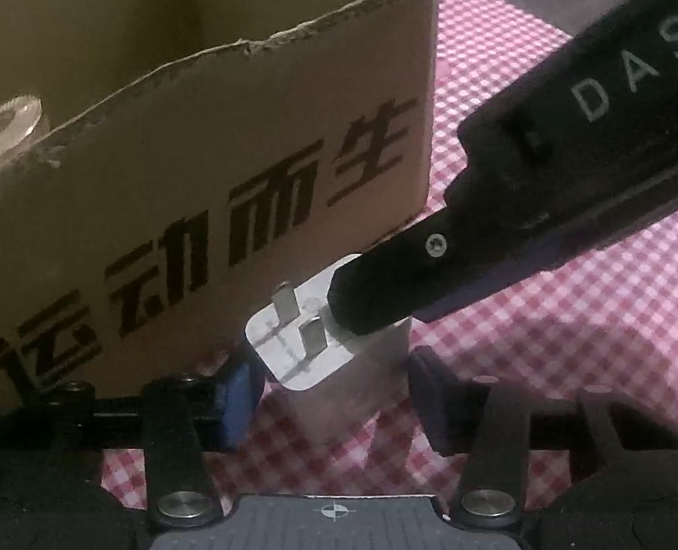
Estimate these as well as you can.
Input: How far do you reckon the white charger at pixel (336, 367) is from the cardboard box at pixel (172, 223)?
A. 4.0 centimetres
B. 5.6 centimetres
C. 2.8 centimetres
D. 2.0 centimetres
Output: B.
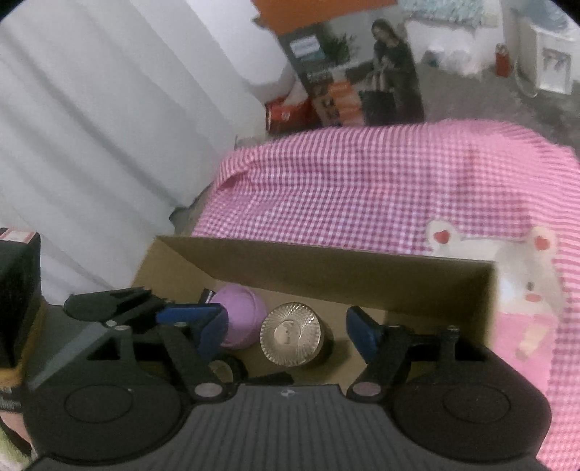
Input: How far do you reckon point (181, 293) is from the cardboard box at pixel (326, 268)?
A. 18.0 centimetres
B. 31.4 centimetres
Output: A.
